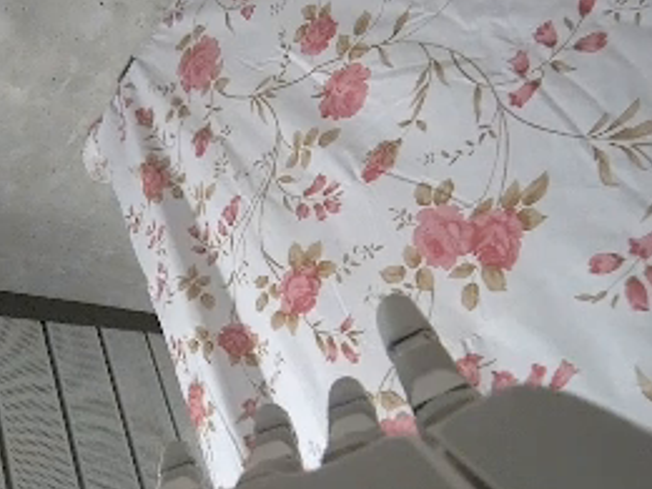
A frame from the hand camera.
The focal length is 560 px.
> does pixel (630, 362) exceed 30 inches in distance from the camera
Yes or no?
No
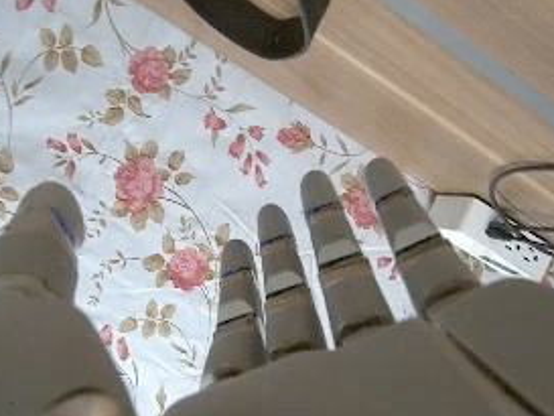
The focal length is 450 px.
> does pixel (187, 183) exceed 31 inches in distance from the camera
Yes or no?
No
